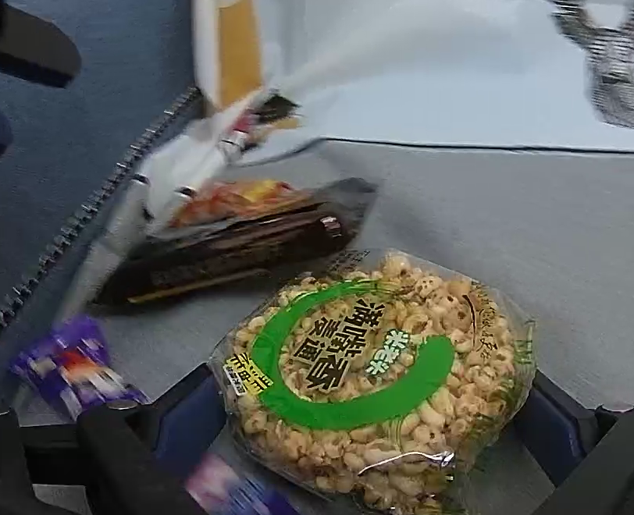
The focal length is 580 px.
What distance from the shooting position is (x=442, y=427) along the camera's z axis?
111mm

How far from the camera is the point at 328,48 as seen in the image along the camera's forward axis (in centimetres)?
39.6

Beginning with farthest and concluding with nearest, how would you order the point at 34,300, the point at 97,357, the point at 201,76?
1. the point at 201,76
2. the point at 34,300
3. the point at 97,357

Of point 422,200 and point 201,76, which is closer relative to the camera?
point 422,200

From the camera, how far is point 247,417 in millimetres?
122

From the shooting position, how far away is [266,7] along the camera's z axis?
0.395 m

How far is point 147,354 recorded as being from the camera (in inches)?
8.44

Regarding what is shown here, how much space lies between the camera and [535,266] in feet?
0.693

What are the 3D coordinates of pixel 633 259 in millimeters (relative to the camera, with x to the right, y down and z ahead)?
(123, 1, 204)

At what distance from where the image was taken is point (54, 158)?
0.734ft

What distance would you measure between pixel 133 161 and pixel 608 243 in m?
0.225

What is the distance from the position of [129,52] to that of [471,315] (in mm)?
227

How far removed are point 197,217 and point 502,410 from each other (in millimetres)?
186

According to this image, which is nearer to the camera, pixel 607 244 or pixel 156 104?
pixel 607 244

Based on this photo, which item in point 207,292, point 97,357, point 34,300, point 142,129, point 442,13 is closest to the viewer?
point 97,357

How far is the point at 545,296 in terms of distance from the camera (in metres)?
0.198

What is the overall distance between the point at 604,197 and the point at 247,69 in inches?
9.22

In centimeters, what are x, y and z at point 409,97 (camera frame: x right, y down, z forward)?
(5.6, -9.9, 34.8)

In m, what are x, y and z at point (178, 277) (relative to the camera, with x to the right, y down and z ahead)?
(-0.055, 0.008, 0.225)

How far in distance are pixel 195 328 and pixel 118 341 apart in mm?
34

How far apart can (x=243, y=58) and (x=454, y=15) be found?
0.471ft

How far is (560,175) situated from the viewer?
25.8 centimetres

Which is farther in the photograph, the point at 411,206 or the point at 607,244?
the point at 411,206
